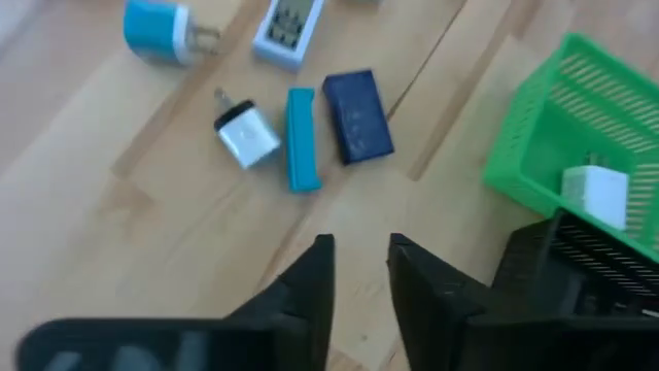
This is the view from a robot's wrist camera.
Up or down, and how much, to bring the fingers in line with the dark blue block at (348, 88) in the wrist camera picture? 1.7 inches up
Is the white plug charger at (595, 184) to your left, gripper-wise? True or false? false
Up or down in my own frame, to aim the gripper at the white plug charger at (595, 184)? down
